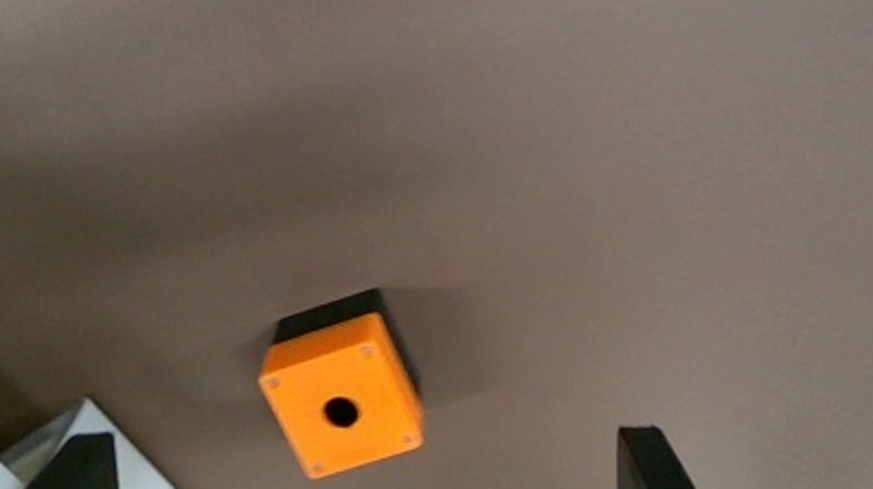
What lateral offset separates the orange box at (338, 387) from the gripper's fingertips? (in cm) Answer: Looks like 4 centimeters left.
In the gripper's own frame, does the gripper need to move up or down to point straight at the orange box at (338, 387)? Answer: Move the gripper down.
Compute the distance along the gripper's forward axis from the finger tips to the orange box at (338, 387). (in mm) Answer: Around 312 millimeters to go.
